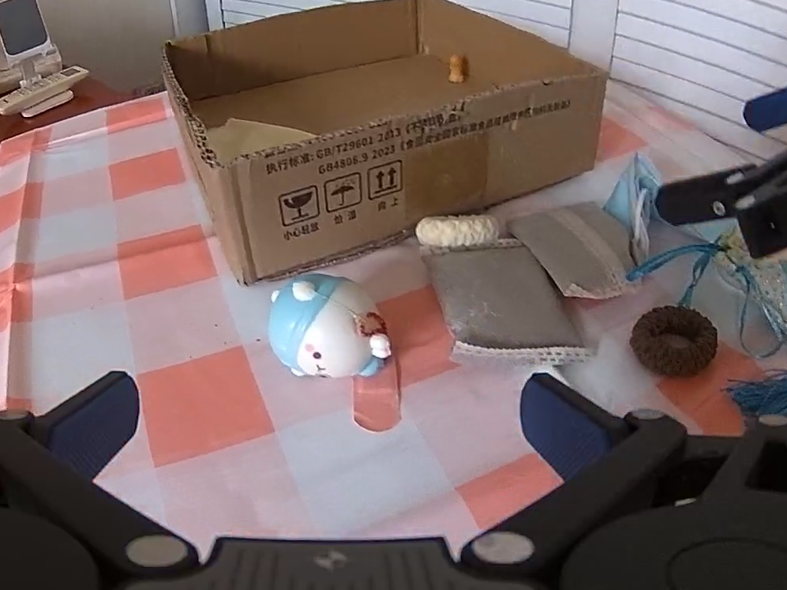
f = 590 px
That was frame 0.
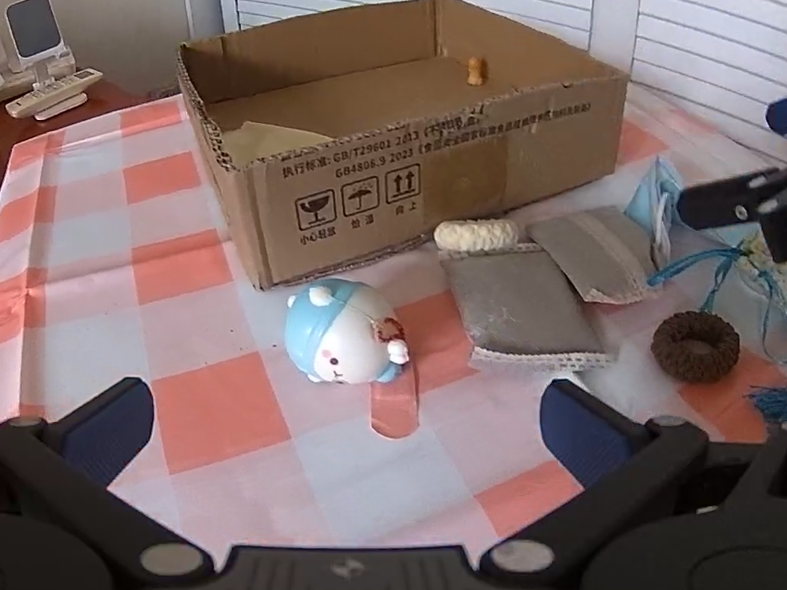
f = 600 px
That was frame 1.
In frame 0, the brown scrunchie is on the right.
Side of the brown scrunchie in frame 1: right.
